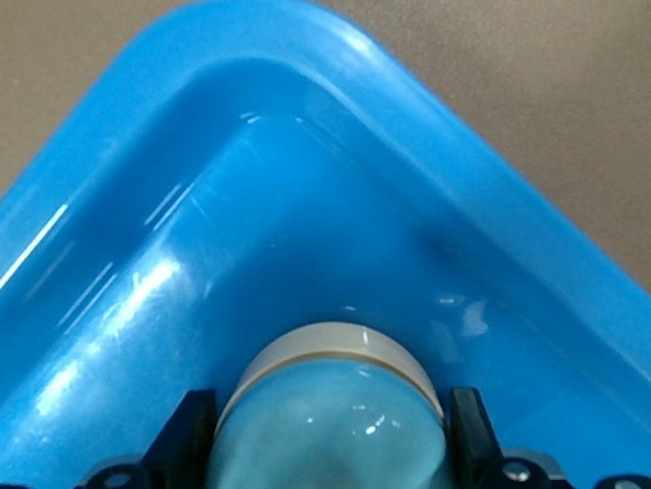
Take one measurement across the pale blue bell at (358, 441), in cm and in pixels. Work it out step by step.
True span ≈ 5.1 cm
Opposite edges: (214, 441), (445, 441)
Span in the image = 445 - 214 = 231 px
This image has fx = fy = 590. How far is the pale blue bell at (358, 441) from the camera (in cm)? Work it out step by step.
Distance from the camera = focal length · true span / span in the image = 590 · 5.1 / 231 = 13.0 cm
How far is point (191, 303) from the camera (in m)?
0.147
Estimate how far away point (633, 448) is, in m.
0.153
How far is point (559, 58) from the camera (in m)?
0.144
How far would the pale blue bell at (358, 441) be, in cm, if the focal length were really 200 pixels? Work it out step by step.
Distance from the camera = focal length · true span / span in the image = 200 · 5.1 / 231 = 4.4 cm
